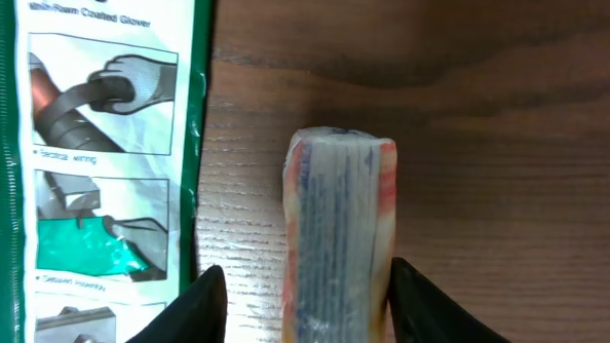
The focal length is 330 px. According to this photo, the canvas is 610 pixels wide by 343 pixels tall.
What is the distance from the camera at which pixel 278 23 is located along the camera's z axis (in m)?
0.12

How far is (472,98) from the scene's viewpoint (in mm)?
131

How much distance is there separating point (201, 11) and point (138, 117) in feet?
0.14

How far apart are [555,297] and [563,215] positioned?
0.119 feet

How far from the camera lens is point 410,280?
0.258 ft

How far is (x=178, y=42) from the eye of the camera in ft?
0.38

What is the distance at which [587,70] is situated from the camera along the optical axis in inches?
5.18

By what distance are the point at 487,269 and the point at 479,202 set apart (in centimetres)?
3.0

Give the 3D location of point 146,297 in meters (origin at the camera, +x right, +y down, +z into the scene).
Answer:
(-0.059, 0.047, 0.123)

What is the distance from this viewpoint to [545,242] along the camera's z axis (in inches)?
5.55

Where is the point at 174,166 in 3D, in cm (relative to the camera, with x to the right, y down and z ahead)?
(-4.9, -0.2, 12.4)

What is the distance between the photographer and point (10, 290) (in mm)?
121

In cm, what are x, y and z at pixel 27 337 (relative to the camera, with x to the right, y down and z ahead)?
(-10.5, 6.3, 12.3)

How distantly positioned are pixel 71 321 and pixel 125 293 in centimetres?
2.4

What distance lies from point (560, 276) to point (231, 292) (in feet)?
0.46

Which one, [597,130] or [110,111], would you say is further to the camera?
[597,130]

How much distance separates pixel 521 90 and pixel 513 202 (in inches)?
1.78

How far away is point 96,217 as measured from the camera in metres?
0.12

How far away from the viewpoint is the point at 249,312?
141 mm

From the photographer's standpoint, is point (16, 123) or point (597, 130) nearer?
point (16, 123)
